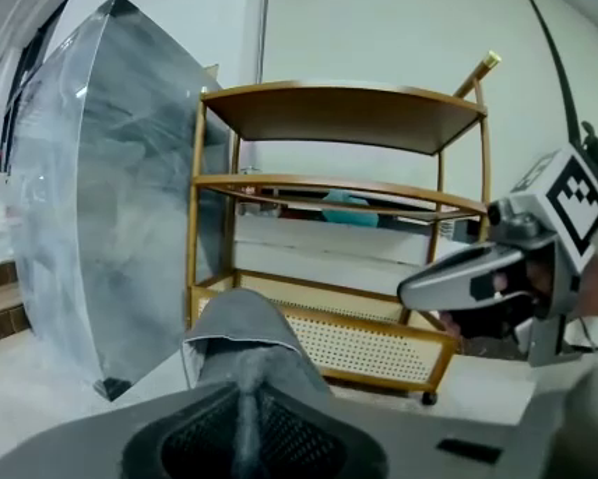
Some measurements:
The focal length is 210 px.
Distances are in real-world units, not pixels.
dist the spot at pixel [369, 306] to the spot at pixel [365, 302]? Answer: 2.2 cm
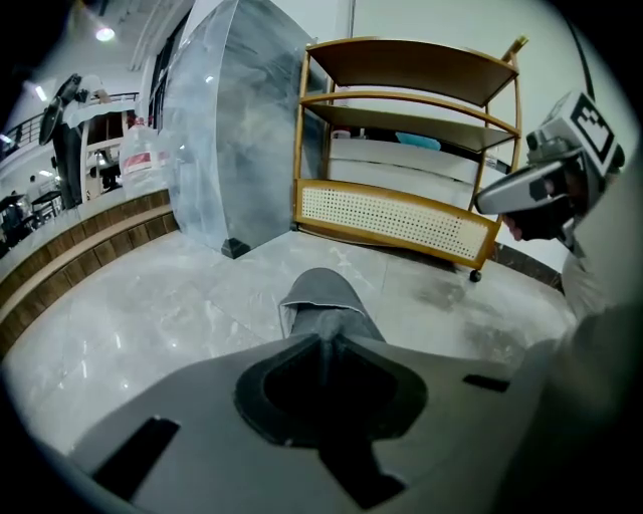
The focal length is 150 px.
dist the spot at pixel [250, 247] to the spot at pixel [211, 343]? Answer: 29.9 cm
